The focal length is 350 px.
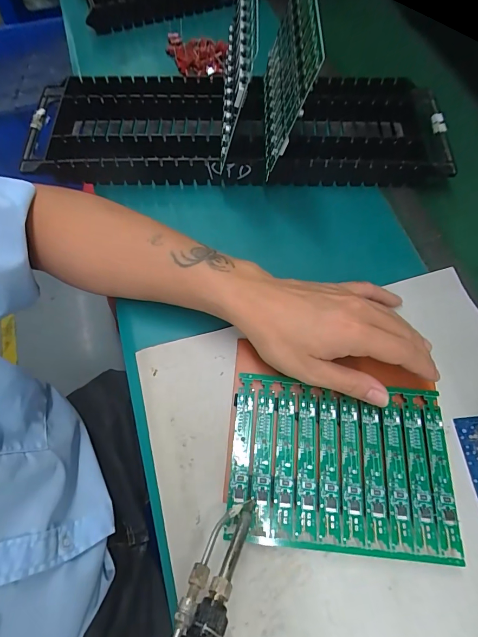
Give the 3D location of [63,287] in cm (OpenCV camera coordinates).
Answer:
(-57.5, -10.0, 114.9)

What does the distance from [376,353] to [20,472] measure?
0.30 meters

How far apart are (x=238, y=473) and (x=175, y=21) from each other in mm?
593

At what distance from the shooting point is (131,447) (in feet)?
1.50

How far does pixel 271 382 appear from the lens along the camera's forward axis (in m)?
0.30

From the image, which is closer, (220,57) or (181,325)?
(181,325)

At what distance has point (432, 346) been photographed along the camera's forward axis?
0.31 meters

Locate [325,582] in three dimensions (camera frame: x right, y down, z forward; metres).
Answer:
(0.062, 0.188, 0.250)

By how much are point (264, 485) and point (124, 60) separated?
0.54 m

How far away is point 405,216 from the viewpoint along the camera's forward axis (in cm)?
36.8

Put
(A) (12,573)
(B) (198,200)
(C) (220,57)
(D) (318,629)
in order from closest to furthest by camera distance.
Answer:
(D) (318,629)
(A) (12,573)
(B) (198,200)
(C) (220,57)

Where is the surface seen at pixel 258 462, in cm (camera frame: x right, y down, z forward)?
(1.5, 11.0, 26.7)

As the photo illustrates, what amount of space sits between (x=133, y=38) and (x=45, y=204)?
0.31 meters

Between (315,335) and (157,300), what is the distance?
5.55 inches

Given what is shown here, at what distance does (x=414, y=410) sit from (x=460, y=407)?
45 mm

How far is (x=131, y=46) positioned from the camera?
0.45m

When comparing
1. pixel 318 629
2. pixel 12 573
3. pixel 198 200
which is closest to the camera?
pixel 318 629

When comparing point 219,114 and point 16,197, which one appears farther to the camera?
point 219,114

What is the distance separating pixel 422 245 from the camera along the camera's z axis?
36.3cm

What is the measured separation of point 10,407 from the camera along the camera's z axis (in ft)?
0.96

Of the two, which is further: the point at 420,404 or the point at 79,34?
the point at 79,34

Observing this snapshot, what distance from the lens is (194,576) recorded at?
200mm

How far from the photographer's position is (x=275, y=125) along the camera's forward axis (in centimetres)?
34.6
